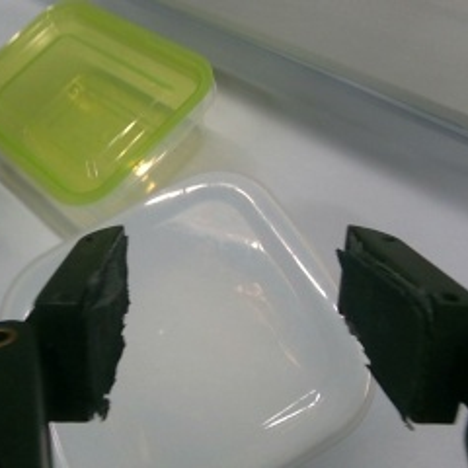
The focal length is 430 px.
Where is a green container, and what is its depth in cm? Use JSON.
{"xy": [78, 98], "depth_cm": 26.9}
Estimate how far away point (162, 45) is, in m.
0.246
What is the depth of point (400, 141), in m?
0.237
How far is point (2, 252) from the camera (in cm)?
26.8
